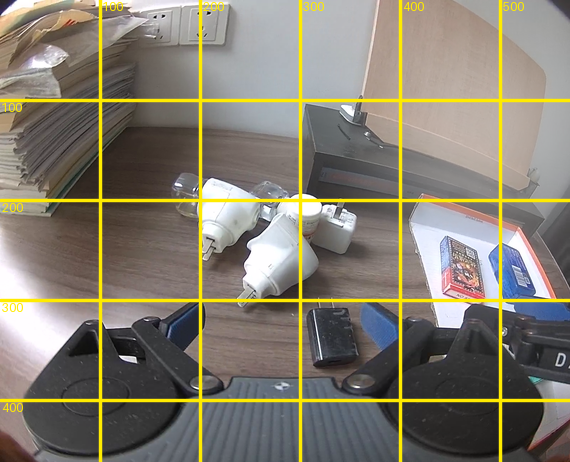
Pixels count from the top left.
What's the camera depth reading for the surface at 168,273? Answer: about 23.4 cm
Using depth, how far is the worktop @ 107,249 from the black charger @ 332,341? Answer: about 24.0 cm
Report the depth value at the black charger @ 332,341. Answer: about 19.2 cm
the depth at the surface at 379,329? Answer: about 10.9 cm
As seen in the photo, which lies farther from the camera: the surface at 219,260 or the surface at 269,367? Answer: the surface at 219,260
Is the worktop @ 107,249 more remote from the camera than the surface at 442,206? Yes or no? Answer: no
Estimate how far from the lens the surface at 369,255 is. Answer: about 29.1 cm
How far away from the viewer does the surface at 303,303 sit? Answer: about 23.6 cm
